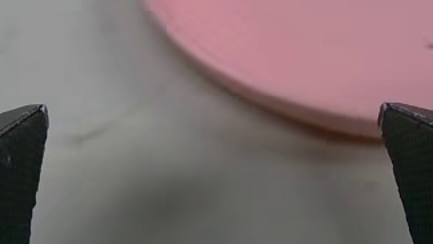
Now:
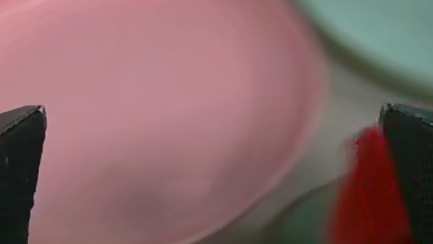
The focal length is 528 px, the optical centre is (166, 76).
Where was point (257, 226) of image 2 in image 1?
out of view
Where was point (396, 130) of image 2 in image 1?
on the gripper
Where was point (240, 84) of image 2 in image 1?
out of view
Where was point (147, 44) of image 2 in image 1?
out of view
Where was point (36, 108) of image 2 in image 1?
on the gripper
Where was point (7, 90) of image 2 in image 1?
out of view
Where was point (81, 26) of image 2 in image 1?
out of view
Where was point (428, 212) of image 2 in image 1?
on the gripper
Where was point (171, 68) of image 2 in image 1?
out of view
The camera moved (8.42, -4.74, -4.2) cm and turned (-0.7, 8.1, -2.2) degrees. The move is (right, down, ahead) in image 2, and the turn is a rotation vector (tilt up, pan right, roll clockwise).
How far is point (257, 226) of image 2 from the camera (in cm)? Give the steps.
Same point in image 1: out of view, so can't triangulate
Estimated depth ≈ 19.9 cm
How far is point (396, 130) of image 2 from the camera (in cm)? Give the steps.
Same point in image 1: it moves with the camera, so can't triangulate
Estimated depth ≈ 9.8 cm
